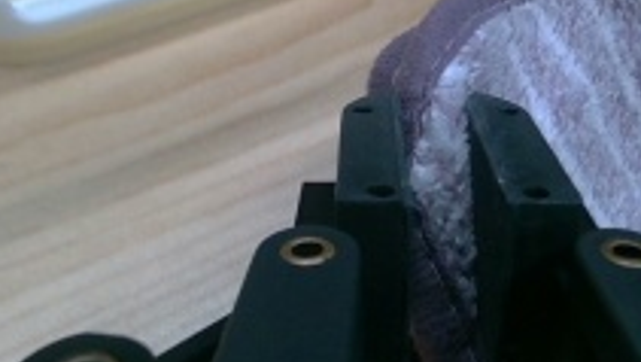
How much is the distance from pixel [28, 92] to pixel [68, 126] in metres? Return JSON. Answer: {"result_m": 0.017}
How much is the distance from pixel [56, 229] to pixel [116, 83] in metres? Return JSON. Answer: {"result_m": 0.049}
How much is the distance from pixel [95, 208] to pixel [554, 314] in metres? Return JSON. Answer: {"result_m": 0.117}
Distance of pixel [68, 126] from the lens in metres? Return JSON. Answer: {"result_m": 0.175}
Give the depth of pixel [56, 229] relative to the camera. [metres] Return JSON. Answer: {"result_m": 0.156}
